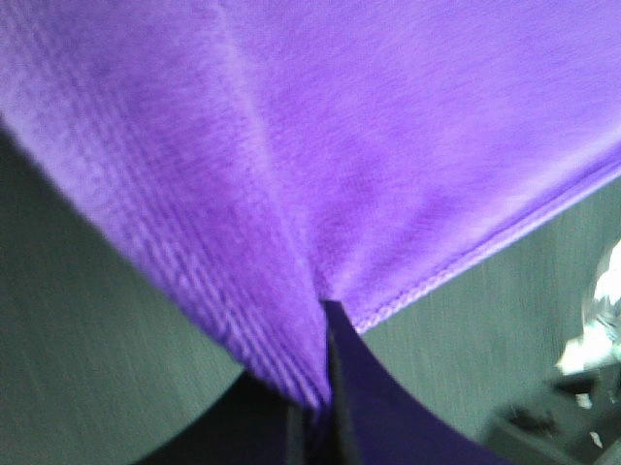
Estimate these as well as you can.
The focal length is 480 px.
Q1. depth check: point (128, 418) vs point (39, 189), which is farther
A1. Point (128, 418)

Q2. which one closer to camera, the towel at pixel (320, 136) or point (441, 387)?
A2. The towel at pixel (320, 136)

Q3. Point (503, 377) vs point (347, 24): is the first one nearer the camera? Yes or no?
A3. No

